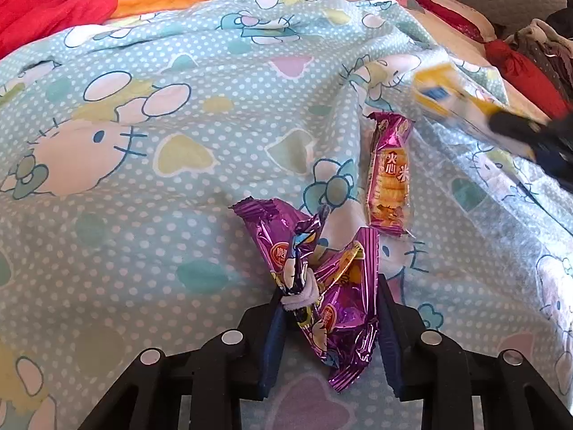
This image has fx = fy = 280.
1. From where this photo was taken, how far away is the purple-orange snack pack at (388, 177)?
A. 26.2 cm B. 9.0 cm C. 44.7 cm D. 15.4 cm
D.
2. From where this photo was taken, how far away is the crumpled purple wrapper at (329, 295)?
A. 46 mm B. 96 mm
B.
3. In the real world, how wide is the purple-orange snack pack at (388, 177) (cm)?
2.4 cm
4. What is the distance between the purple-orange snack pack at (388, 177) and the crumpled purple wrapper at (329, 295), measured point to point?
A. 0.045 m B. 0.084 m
B.
